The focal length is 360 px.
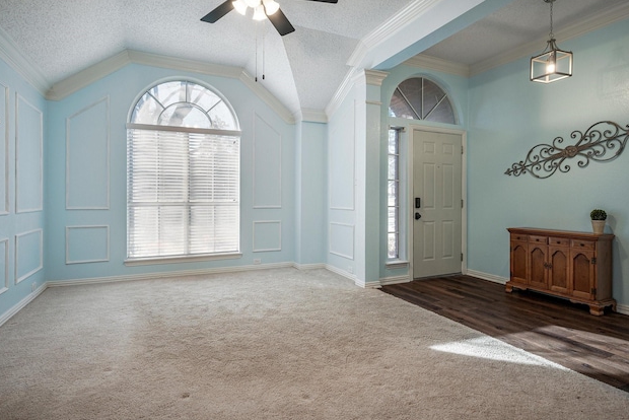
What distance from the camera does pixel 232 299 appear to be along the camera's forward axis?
4083mm

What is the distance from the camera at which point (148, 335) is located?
3.03 meters

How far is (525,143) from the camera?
4697mm

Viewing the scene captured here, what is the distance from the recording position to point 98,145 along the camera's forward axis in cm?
483

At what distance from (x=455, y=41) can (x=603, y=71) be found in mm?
1642

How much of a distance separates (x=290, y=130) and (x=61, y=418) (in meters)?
4.84

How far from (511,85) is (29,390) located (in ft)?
19.2

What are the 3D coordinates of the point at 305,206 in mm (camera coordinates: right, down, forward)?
(-140, -58, 5788)

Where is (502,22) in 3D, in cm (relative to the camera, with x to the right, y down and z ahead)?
(216, -215, 410)

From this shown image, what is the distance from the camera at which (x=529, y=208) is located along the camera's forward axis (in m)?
4.67

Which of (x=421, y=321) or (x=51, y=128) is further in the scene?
(x=51, y=128)

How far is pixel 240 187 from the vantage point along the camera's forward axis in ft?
18.5

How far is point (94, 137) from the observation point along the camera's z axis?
481 cm

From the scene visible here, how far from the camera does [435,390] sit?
7.11ft

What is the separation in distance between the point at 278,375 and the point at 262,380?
0.12 metres

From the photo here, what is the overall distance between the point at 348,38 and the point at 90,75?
341cm

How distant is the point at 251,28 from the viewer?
4.50m

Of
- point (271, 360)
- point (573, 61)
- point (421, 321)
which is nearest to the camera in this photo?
point (271, 360)

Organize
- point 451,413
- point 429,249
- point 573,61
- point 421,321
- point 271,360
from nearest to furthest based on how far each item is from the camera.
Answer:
point 451,413 → point 271,360 → point 421,321 → point 573,61 → point 429,249

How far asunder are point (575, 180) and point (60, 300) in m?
6.03

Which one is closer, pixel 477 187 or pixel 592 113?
pixel 592 113

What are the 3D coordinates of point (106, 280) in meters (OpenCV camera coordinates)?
(-2.85, 0.96, 4.89)

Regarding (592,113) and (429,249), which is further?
(429,249)
